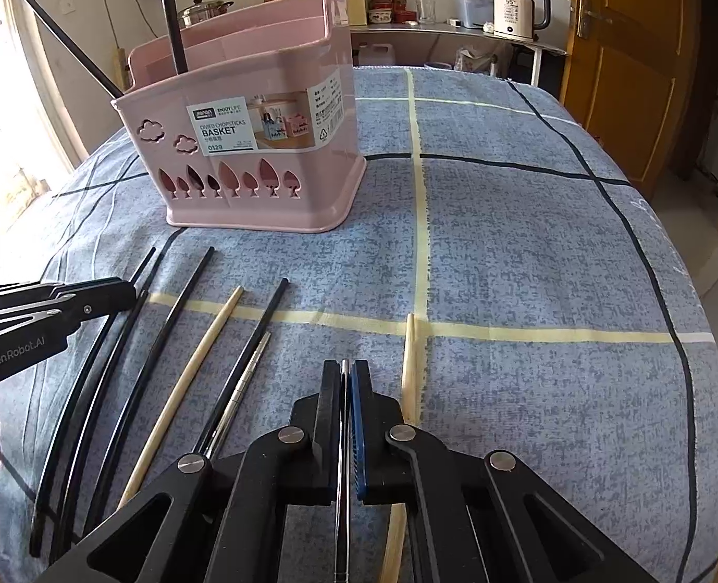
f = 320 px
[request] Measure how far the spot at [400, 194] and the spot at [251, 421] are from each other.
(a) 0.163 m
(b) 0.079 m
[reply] a
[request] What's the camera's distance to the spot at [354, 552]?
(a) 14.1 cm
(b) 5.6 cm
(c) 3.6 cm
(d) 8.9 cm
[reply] d
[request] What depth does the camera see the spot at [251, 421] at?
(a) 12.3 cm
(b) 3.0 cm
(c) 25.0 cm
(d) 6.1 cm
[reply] a
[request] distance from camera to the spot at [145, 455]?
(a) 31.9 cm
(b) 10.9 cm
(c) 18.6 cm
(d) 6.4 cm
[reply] b
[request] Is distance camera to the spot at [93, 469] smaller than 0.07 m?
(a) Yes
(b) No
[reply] b
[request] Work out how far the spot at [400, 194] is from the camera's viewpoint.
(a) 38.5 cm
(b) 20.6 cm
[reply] b
